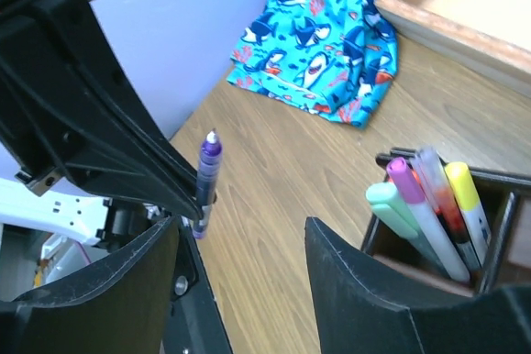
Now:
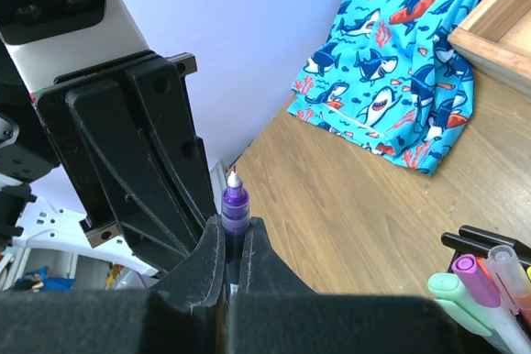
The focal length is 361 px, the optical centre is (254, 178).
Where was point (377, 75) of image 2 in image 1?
[312, 42]
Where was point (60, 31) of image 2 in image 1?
out of view
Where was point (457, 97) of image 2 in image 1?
[383, 58]
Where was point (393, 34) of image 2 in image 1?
[326, 3]
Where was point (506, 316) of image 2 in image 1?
[429, 213]
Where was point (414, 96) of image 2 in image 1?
[346, 58]
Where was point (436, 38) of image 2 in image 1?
[365, 2]
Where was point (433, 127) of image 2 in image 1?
[363, 84]
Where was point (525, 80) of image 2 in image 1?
[438, 36]
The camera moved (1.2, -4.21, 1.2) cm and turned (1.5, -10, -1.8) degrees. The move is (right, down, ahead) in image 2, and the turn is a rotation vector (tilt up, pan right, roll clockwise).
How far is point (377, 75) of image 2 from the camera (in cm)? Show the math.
Same point in image 1: (312, 42)
Lens distortion: small
Corrected for the turn = (312, 42) rotated by (-1.5, 10, 1.8) degrees = (383, 50)
Shift in y = 50 − 75 = -25 px
Pixels from centre = 50 − 178 = -128 px
Depth = (focal length × move down − pixels from centre × move ahead) ÷ shift = (361 × (-4.21) − (-128) × 1.2) ÷ (-25) = (-1519.81 − (-153.6)) ÷ (-25) = -1366.21 ÷ (-25) = 54.6 cm
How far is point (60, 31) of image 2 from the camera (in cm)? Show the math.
Same point in image 1: out of view, so can't triangulate
Depth by eye ≈ 15.1 cm
